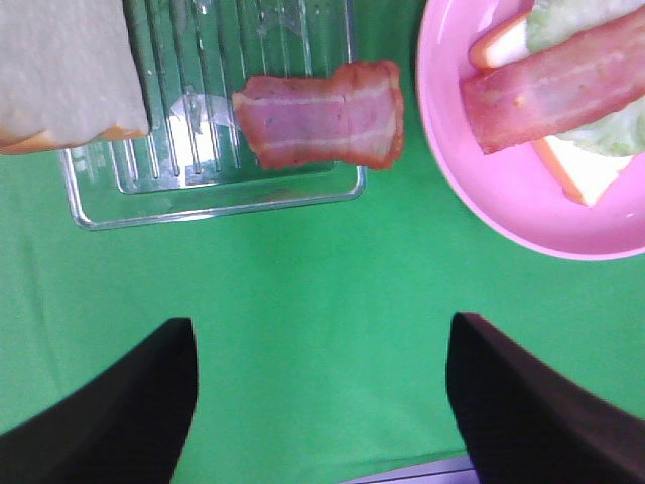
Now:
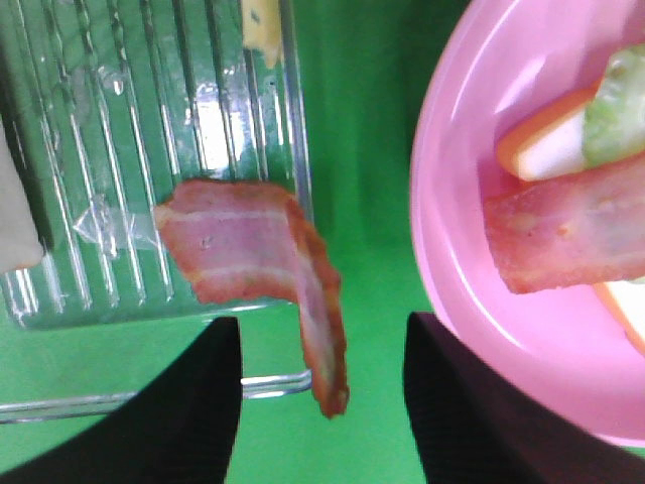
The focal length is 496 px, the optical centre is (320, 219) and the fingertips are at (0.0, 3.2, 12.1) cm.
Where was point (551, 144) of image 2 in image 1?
[506, 42]
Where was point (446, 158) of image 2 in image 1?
[437, 59]
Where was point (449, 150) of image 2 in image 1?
[439, 54]
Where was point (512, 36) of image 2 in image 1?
out of view
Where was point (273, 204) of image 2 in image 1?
[317, 92]
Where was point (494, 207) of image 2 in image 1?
[471, 87]
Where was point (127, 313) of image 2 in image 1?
[207, 178]
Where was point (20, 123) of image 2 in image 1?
[136, 32]
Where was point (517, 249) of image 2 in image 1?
[488, 118]
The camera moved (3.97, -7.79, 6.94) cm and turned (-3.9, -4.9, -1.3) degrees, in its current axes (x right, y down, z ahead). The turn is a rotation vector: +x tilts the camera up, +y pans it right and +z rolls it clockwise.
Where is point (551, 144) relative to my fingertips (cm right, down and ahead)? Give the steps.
In image 1: (506, 42)
Lens distortion: small
With the camera's turn undone = (506, 42) rotated by (3.9, 4.9, 1.3) degrees = (567, 0)
Parallax in y = 0 − 144 = -144 px
Pixels from centre = 0 − 219 = -219 px
Depth = (focal length × move down − pixels from centre × move ahead) / parallax = (496 × (-7.79) − (-219) × 6.94) / (-144) = (-3863.84 − (-1519.86)) / (-144) = -2343.98 / (-144) = 16.3 cm
Right of the camera = (x − centre x) × depth / focal length = (551 − 320) × 16.3 / 496 = 7.6 cm
Down from the camera = (y − centre y) × depth / focal length = (144 − 219) × 16.3 / 496 = -2.5 cm
Offset = (right, down, depth) − fingertips = (7.6, -2.5, 16.3) − (0.0, 3.2, 12.1) = (7.6, -5.7, 4.2) cm
Between the fingers? no
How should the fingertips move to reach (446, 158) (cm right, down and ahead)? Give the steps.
In image 1: (437, 59)
Lens distortion: small
With the camera's turn undone = (437, 59) rotated by (3.9, 4.9, 1.3) degrees = (491, 20)
Parallax in y = 20 − 158 = -138 px
Pixels from centre = 20 − 219 = -199 px
Depth = (focal length × move down − pixels from centre × move ahead) / parallax = (496 × (-7.79) − (-199) × 6.94) / (-138) = (-3863.84 − (-1381.06)) / (-138) = -2482.78 / (-138) = 18.0 cm
Right of the camera = (x − centre x) × depth / focal length = (446 − 320) × 18.0 / 496 = 4.6 cm
Down from the camera = (y − centre y) × depth / focal length = (158 − 219) × 18.0 / 496 = -2.2 cm
Offset = (right, down, depth) − fingertips = (4.6, -2.2, 18.0) − (0.0, 3.2, 12.1) = (4.6, -5.4, 5.9) cm
Between the fingers? no
